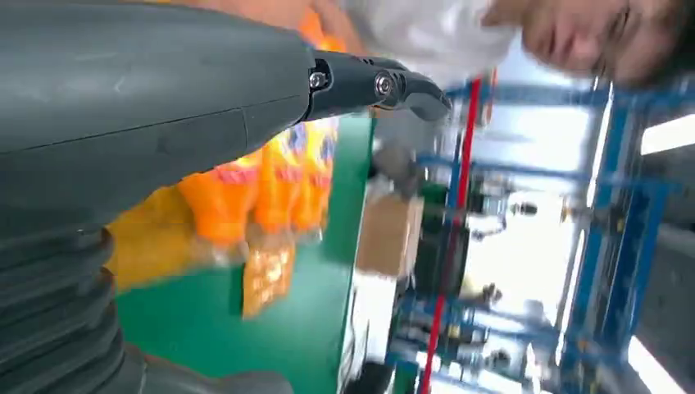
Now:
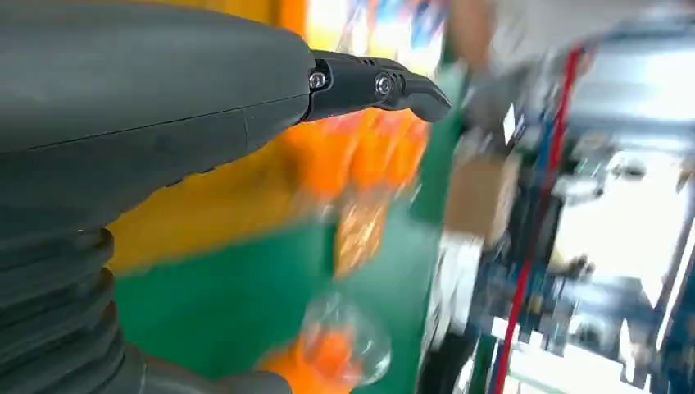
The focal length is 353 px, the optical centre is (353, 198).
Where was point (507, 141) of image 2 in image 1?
[412, 184]
